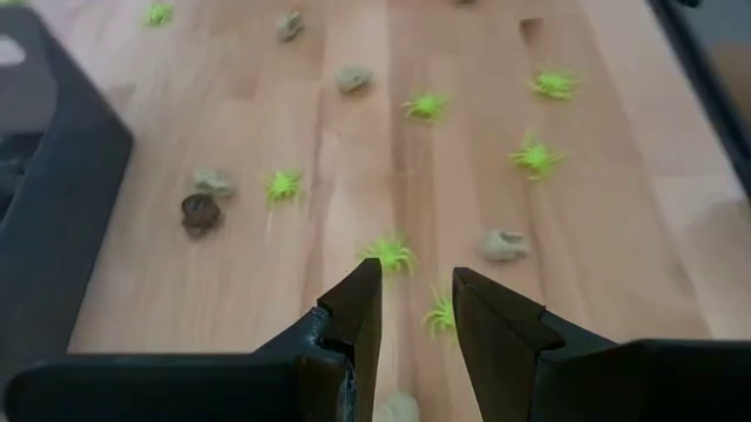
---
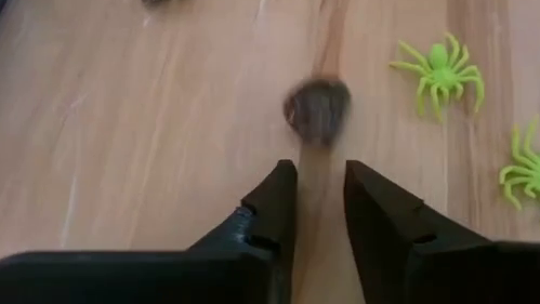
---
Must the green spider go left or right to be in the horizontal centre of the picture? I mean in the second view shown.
Left.
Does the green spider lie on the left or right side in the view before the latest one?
Right.
